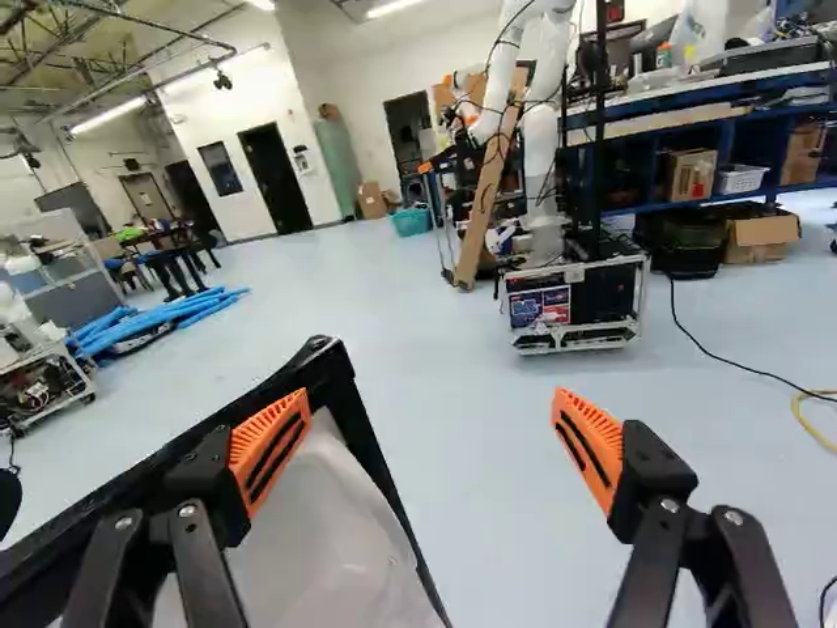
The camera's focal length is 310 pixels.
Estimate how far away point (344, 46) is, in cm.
543.6
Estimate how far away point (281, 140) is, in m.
5.861
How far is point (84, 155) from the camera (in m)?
5.565
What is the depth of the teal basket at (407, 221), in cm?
426.9
